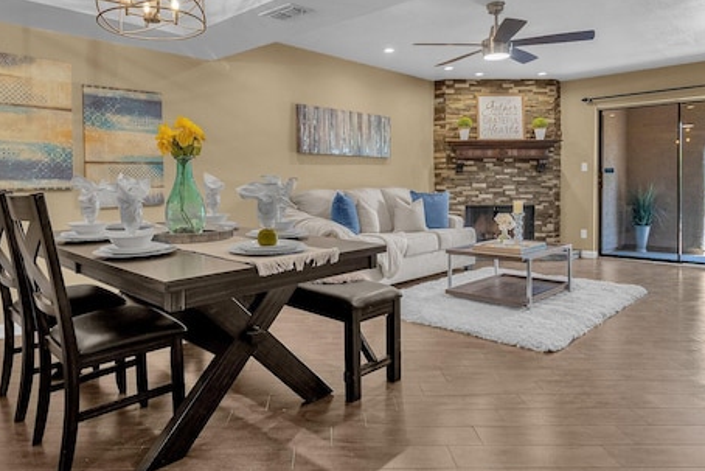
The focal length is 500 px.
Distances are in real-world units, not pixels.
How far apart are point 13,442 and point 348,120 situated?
459 cm

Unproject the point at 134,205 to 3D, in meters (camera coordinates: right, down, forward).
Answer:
(-0.90, -0.12, 1.98)

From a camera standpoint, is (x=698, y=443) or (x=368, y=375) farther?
(x=368, y=375)

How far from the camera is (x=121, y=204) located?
1985 millimetres

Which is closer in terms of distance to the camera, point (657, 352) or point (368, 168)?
point (657, 352)

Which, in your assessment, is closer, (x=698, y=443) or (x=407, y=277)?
(x=698, y=443)

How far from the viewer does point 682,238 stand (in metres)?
7.02

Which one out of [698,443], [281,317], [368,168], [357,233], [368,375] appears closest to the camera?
[698,443]

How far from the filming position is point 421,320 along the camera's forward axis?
3.73m

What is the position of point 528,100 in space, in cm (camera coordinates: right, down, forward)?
(247, -192, 704)

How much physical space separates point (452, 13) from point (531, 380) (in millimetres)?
3018

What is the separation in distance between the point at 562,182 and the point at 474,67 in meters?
2.26

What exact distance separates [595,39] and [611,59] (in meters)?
1.08

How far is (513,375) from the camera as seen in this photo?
2808 millimetres

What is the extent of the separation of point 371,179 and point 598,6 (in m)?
3.03

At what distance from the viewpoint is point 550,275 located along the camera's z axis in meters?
5.74

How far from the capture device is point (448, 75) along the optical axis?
6731 mm

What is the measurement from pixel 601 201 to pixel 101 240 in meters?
6.74

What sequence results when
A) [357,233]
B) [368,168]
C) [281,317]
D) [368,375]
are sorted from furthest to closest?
1. [368,168]
2. [357,233]
3. [281,317]
4. [368,375]

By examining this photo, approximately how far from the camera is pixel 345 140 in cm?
578

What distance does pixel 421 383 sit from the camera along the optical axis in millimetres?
2690

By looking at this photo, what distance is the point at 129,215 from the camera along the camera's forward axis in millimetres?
2000

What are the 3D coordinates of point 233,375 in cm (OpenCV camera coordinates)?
(-50, 57, 207)
